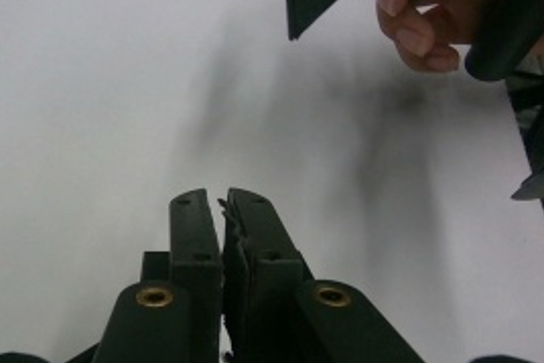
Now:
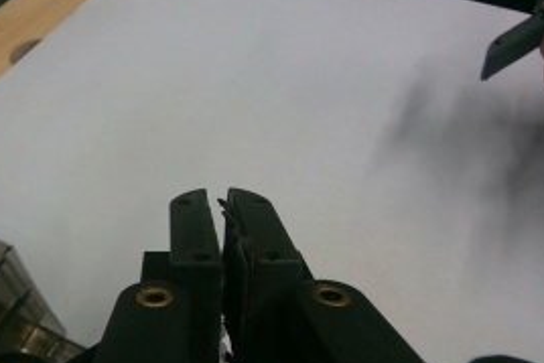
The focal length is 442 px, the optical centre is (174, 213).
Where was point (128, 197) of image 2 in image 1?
out of view
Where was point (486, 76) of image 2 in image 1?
[296, 30]
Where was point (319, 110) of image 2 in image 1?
[83, 114]
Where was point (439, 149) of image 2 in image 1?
[262, 146]
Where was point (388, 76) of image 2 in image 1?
[183, 44]
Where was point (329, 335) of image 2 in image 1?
on the gripper
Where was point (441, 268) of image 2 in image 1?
hidden
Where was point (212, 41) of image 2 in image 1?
out of view
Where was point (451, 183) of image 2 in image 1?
[285, 199]
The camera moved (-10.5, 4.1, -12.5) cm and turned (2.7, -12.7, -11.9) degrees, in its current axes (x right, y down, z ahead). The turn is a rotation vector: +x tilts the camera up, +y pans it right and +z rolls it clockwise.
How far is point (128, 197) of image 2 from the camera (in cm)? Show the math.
In image 1: out of view, so can't triangulate
Estimated depth ≈ 31.5 cm
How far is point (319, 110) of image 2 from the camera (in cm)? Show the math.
In image 1: (83, 114)
Lens distortion: small
With the camera's turn undone = (83, 114) rotated by (-2.7, 12.7, 11.9) degrees = (202, 131)
Disparity in x = 202 - 319 = -117 px
Pixels from centre = 202 - 174 = 28 px
Depth = (focal length · move right - pixels from centre · move ahead) / disparity = (442 · (-10.5) - 28 · (-12.5)) / (-117) = (-4641 - (-350)) / (-117) = -4291 / (-117) = 36.7 cm
